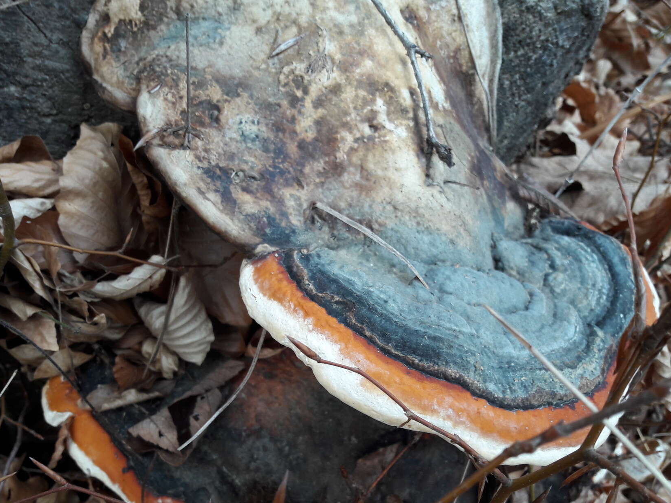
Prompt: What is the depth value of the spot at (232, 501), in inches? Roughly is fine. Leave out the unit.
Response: 16

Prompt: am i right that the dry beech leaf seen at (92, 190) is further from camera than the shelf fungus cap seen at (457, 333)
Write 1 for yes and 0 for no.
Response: 1

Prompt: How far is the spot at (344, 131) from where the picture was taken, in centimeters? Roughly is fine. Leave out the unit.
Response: 36

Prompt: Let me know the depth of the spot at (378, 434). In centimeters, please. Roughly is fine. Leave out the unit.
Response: 41

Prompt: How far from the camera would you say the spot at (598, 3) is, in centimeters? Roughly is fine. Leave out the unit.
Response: 50

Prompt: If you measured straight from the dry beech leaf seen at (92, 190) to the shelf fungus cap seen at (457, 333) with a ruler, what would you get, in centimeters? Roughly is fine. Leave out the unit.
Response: 24

